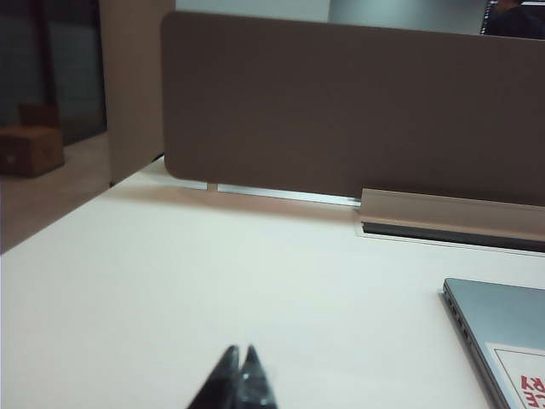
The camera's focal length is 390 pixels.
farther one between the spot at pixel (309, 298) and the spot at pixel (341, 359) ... spot at pixel (309, 298)
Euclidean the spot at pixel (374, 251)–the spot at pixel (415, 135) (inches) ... 9.9
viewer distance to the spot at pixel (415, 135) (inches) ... 28.6
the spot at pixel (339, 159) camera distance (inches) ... 30.0
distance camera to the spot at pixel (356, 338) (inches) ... 16.7
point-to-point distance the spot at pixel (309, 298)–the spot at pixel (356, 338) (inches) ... 3.3
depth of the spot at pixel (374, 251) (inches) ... 24.5
